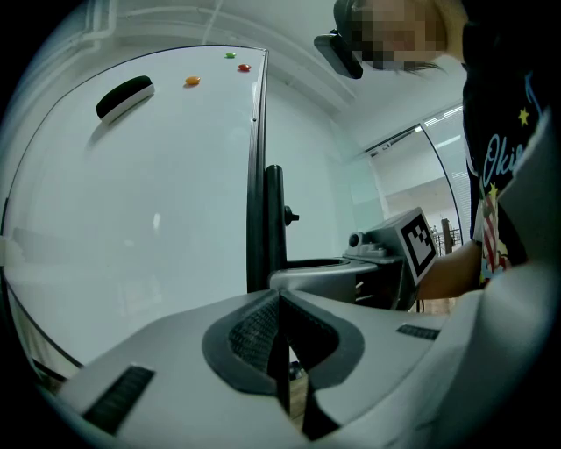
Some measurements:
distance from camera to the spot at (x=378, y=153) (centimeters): 287
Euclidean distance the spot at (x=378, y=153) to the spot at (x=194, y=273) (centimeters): 443
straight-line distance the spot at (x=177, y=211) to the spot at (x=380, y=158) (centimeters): 430
